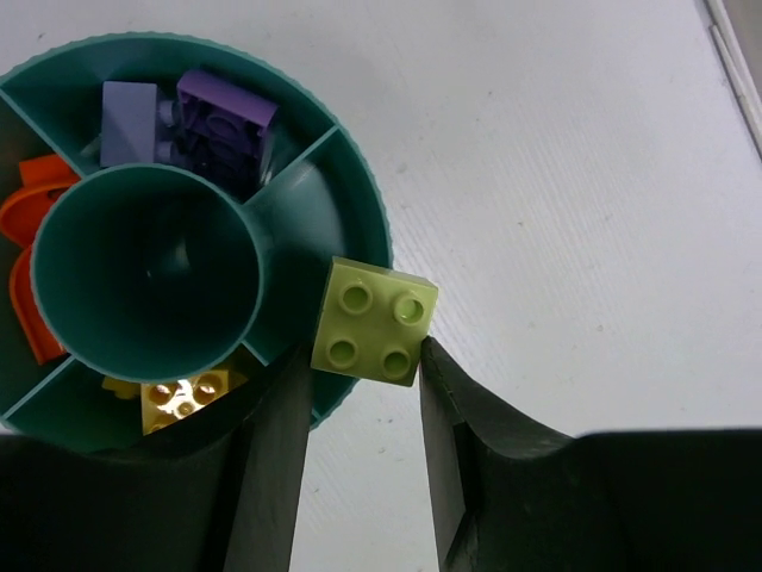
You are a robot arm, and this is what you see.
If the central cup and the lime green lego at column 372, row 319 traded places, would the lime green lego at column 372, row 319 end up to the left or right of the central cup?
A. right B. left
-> B.
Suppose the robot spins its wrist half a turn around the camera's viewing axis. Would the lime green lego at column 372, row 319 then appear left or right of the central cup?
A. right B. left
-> B.
